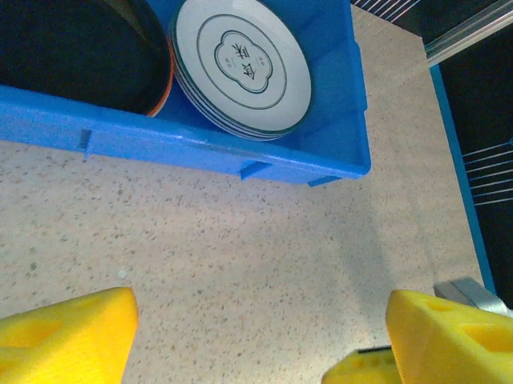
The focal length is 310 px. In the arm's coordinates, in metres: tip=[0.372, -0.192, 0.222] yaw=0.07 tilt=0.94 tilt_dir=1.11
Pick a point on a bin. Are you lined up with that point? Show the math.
Bin: at (200, 148)
Where the gripper would land if lowered vertically: (120, 293)
Gap right in the image ≈ 0.026 m
Gap up in the image ≈ 0.103 m
Image right, in the arm's axes = (cos(yaw), sin(yaw)) = (cos(0.07), sin(0.07)) = (0.998, 0.070)
Image up, in the arm's axes = (-sin(yaw), cos(yaw)) = (-0.070, 0.998)
Move = gap right × image right + gap up × image up = 0.026 × (0.998, 0.070) + 0.103 × (-0.070, 0.998) = (0.019, 0.105) m
New position = tip + move = (0.372, -0.192) + (0.019, 0.105) = (0.391, -0.087) m
Length of the move = √(0.019² + 0.105²) = 0.107 m
Lined up (within 0.02 m)? 0.107 ≥ 0.02, so no
